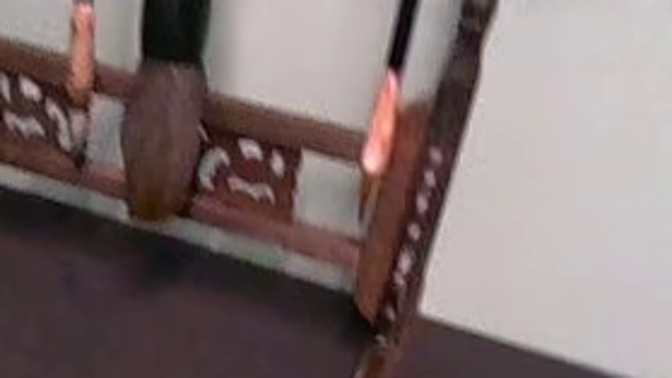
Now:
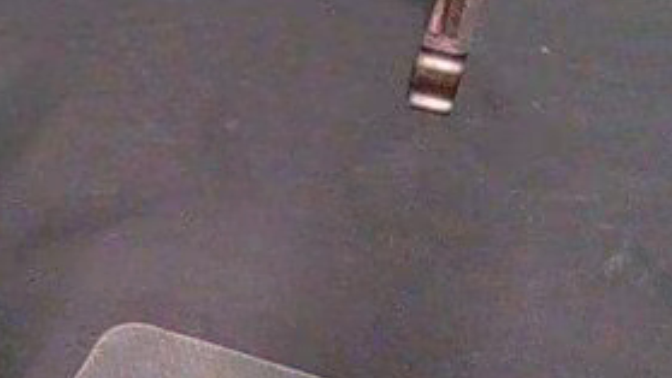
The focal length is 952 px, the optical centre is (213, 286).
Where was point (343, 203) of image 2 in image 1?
out of view
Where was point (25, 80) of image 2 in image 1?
out of view
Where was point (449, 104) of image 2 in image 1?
out of view
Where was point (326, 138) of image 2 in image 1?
out of view
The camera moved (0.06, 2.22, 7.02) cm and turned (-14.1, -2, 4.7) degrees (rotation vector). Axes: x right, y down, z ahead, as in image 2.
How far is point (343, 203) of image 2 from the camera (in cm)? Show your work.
Match in image 1: out of view, so can't triangulate
Estimated depth ≈ 27.0 cm
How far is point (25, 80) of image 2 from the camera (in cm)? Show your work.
Match in image 1: out of view, so can't triangulate
Estimated depth ≈ 30.9 cm
